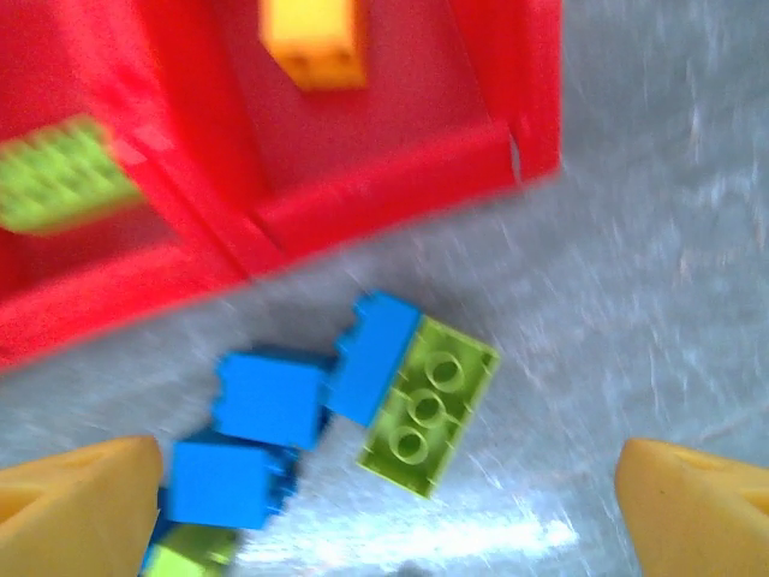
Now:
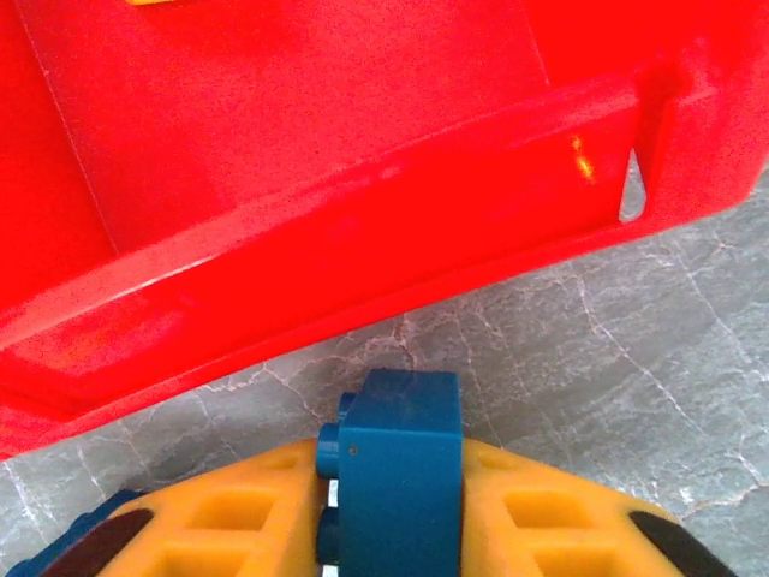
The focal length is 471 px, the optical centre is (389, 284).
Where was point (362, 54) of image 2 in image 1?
[400, 119]
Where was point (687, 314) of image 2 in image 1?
[554, 242]
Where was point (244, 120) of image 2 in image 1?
[342, 148]
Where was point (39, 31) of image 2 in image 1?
[242, 104]
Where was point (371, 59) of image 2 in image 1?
[405, 121]
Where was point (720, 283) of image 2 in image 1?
[568, 227]
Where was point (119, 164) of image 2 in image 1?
[276, 167]
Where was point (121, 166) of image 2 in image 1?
[278, 168]
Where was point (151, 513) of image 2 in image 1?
on the gripper
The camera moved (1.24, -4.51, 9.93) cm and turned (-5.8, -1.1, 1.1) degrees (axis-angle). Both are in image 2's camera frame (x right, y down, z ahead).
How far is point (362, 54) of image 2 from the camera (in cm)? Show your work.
Match in image 1: (400, 119)
Lens distortion: small
With the camera's turn undone = (400, 119) rotated by (5.8, 1.1, -1.1) degrees = (406, 63)
Disparity in x = 406 - 362 = 44 px
Pixels from centre = 406 - 389 = 17 px
Depth = (focal length · move right - pixels from centre · move ahead) / disparity = (471 · 1.24 - 17 · 9.93) / 44 = (584.04 - 168.81) / 44 = 415.23 / 44 = 9.4 cm
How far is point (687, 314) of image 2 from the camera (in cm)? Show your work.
Match in image 1: (554, 242)
Lens distortion: small
With the camera's turn undone = (554, 242) rotated by (5.8, 1.1, -1.1) degrees = (565, 190)
Disparity in y = 190 - 314 = -124 px
Pixels from centre = 190 - 284 = -94 px
Depth = (focal length · move down - pixels from centre · move ahead) / disparity = (471 · (-4.51) - (-94) · 9.93) / (-124) = (-2124.21 - (-933.42)) / (-124) = -1190.79 / (-124) = 9.6 cm
